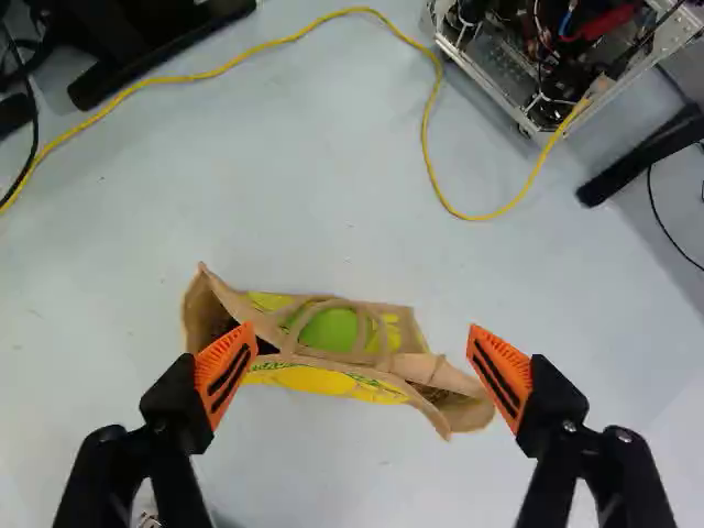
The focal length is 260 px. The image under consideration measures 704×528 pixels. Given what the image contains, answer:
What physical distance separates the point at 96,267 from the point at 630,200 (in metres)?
1.49

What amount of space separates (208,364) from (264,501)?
0.69 metres

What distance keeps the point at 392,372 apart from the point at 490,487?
1.720 feet

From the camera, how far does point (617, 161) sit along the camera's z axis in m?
0.73

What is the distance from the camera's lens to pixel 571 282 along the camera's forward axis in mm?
718

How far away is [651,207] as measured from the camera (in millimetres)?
765

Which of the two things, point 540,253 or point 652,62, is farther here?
point 540,253

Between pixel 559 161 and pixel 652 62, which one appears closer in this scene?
pixel 652 62

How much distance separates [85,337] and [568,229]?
4.268ft

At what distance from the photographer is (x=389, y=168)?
2.405ft

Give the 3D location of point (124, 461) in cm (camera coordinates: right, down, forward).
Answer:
(-9.3, 7.3, 10.0)

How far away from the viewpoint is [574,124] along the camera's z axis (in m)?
0.61

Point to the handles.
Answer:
[382,330]

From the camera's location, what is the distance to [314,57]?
77.0 centimetres

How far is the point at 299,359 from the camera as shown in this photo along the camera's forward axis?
1.217 ft

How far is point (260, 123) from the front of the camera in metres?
0.73

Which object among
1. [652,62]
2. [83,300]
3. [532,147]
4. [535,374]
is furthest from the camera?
[532,147]

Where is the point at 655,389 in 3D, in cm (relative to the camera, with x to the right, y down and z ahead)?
(79.4, 31.0, 68.9)
